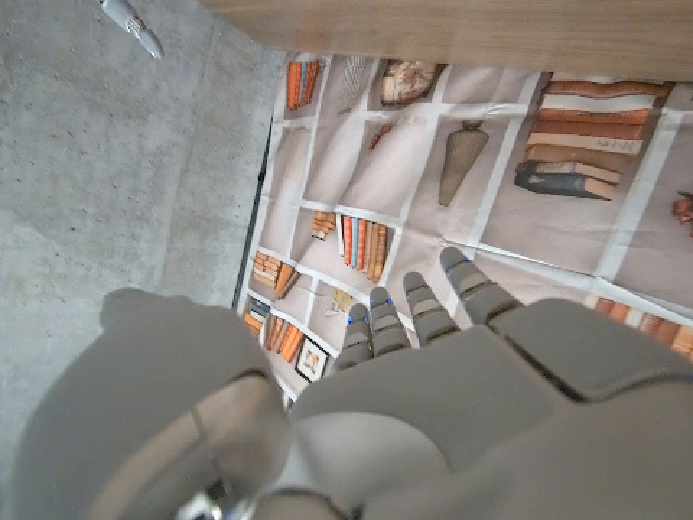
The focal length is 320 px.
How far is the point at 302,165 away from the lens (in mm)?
887

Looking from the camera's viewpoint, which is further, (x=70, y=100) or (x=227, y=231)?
(x=227, y=231)

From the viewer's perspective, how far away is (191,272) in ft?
3.464

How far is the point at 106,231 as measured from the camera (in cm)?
86.5

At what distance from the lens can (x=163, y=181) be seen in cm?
90.9

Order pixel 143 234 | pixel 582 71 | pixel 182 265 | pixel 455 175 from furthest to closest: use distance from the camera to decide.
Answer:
pixel 182 265
pixel 143 234
pixel 455 175
pixel 582 71

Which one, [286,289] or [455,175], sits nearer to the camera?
[455,175]

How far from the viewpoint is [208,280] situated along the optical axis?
1108 mm

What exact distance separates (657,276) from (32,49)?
1120 millimetres

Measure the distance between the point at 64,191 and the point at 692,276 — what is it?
45.32 inches

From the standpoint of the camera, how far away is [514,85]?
19.74 inches

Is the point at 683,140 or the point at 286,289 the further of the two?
the point at 286,289

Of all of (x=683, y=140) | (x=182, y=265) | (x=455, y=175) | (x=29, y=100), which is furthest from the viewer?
(x=182, y=265)

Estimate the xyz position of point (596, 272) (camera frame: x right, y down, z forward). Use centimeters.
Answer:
(31.3, 1.5, 40.2)

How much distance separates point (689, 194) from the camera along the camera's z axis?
0.351 meters

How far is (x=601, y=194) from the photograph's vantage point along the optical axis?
16.00 inches

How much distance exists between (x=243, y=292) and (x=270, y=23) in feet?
2.312

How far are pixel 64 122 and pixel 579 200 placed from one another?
1020 mm

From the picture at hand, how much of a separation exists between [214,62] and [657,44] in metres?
0.917

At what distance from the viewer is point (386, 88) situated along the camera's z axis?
68.1 cm

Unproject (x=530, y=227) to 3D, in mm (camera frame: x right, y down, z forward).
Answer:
(264, -42, 463)

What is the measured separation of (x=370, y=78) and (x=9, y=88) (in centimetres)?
74.7

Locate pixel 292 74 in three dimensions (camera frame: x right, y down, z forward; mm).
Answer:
(-159, -497, 952)
